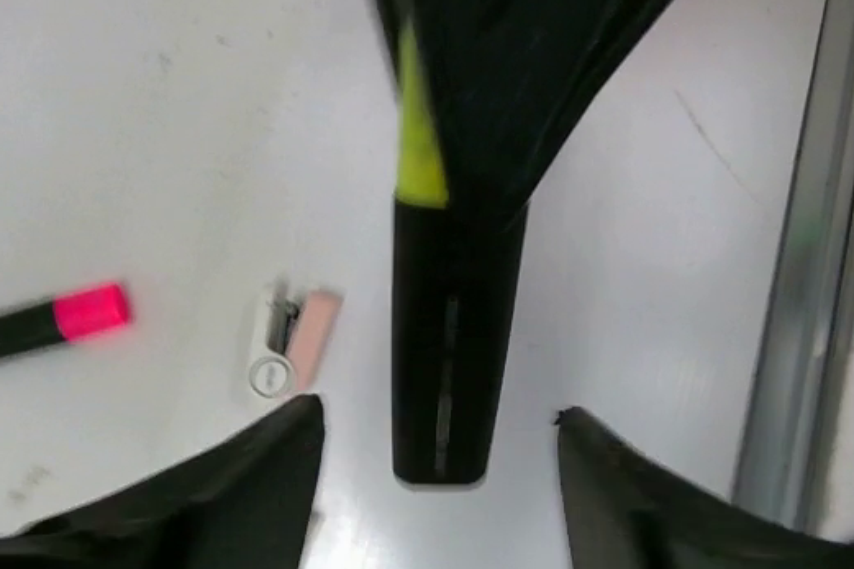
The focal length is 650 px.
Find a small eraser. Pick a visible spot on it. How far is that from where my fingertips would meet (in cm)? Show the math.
Where the fingertips would meet: at (435, 416), depth ≈ 14.9 cm
Small eraser: at (315, 325), depth ≈ 35.1 cm
Ahead = object depth - fingertip depth = 35.1 - 14.9 = 20.2 cm
Right of the fingertips ≈ -7.4 cm
Down from the fingertips ≈ -2.7 cm
Distance = √(ahead² + right² + down²) = √(20.2² + (-7.4)² + (-2.7)²) = 21.7 cm
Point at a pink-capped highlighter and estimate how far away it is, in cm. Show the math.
Location: (71, 317)
Opposite edges: (25, 308), (36, 347)
Size in the image = √((36 - 25)² + (347 - 308)²) = 41 px
Real size ≈ 2.3 cm
Depth = focal length × real size / size in the image = 650 × 2.3 / 41 = 36.5 cm
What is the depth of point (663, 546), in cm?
7.1
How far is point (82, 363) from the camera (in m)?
0.360
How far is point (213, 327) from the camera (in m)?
0.369
